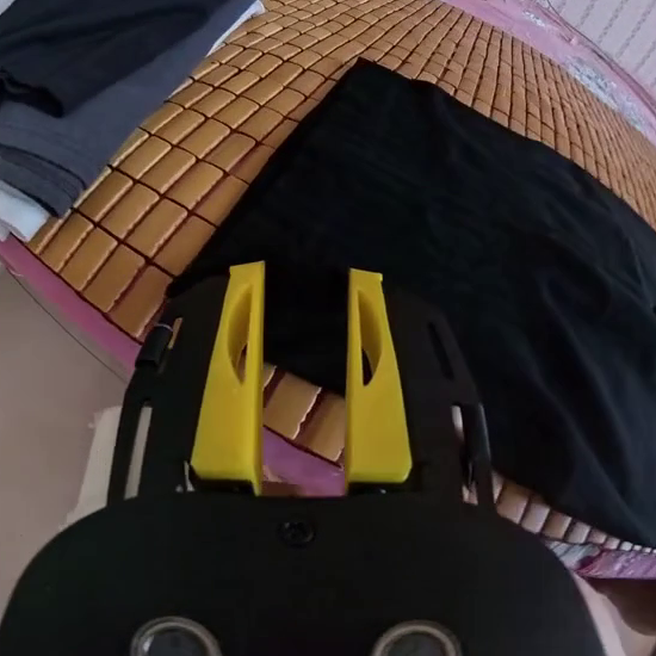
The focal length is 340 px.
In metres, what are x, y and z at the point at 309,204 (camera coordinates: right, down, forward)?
(-0.011, -0.077, 0.201)

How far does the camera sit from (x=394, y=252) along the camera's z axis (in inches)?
7.88

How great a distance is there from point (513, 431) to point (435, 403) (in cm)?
13.7

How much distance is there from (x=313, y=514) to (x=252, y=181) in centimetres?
20.2

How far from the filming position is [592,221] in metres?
0.258

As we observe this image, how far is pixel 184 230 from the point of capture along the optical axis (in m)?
0.182

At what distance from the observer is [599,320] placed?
211mm

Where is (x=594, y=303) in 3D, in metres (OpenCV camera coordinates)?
(0.209, -0.010, 0.216)

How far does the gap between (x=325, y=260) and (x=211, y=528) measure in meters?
0.157

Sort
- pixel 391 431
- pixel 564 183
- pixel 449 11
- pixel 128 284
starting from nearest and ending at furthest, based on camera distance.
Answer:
pixel 391 431 → pixel 128 284 → pixel 564 183 → pixel 449 11

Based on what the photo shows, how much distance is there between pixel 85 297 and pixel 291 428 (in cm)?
13.6

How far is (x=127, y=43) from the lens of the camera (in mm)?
155

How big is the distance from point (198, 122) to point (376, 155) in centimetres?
14.0

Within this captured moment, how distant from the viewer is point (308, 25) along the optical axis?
29.8cm

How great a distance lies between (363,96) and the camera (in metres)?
0.253

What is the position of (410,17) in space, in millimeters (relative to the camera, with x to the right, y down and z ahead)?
(146, -491, 380)

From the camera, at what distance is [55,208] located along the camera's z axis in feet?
0.454

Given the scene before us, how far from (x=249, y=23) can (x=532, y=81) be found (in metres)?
0.443

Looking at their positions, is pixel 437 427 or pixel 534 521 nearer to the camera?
pixel 437 427

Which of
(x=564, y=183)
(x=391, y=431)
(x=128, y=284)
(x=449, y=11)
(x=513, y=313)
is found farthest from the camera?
(x=449, y=11)

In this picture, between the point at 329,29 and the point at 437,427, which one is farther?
the point at 329,29

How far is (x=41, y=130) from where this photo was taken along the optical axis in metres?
0.129

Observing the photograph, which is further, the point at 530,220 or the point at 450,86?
the point at 450,86
